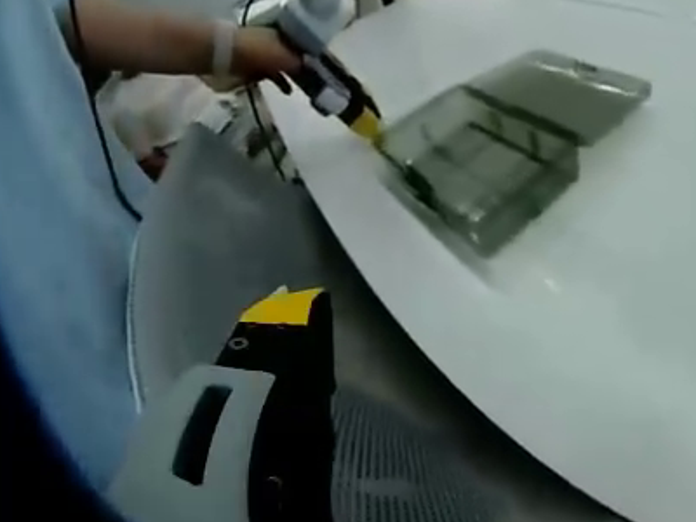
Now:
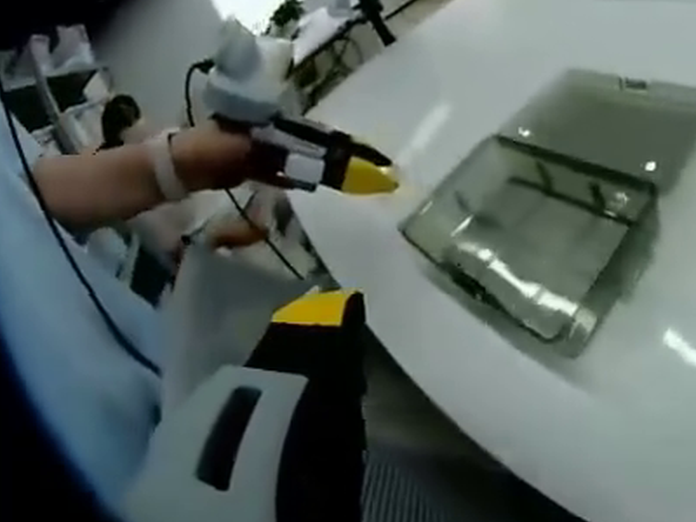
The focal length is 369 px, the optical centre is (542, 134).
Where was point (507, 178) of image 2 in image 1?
[466, 122]
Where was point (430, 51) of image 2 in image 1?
[425, 16]
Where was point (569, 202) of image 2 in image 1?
[511, 147]
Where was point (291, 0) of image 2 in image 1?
out of view
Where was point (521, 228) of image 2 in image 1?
[467, 162]
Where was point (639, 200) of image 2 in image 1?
[564, 147]
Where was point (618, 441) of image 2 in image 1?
[509, 331]
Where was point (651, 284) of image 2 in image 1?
[561, 214]
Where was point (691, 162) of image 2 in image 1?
[617, 134]
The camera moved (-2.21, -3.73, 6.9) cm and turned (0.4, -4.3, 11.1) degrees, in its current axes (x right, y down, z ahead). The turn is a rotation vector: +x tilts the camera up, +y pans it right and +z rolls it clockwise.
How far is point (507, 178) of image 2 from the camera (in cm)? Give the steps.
Match in image 1: (466, 122)
Lens distortion: small
Corrected for the turn = (466, 122) rotated by (-0.4, 4.3, -11.1) degrees = (494, 137)
Parallax in y = 137 - 178 = -41 px
Pixels from centre = 137 - 134 = 3 px
Depth = (focal length * move down - pixels from centre * move ahead) / parallax = (369 * (-3.73) - 3 * 6.9) / (-41) = (-1376.37 - 20.7) / (-41) = -1397.07 / (-41) = 34.1 cm
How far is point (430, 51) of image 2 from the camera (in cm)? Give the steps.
Match in image 1: (425, 16)
Lens distortion: too large to triangulate
Depth by eye: about 69.5 cm
